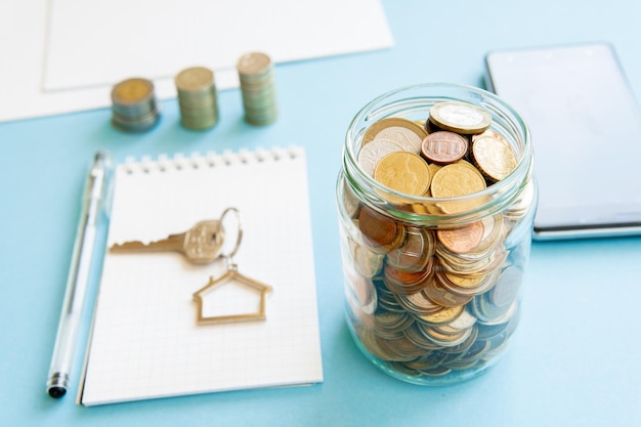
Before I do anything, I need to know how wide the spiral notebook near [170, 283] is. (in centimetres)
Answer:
Approx. 11.1cm.
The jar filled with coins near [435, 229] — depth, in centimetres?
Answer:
Approx. 38.7cm.
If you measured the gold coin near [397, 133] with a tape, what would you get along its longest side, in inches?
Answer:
Approx. 0.9in.
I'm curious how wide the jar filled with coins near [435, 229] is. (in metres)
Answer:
Approx. 0.076m.
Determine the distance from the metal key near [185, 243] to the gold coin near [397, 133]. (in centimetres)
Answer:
Approx. 12.4cm.
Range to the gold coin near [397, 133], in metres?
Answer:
Approx. 0.417m.
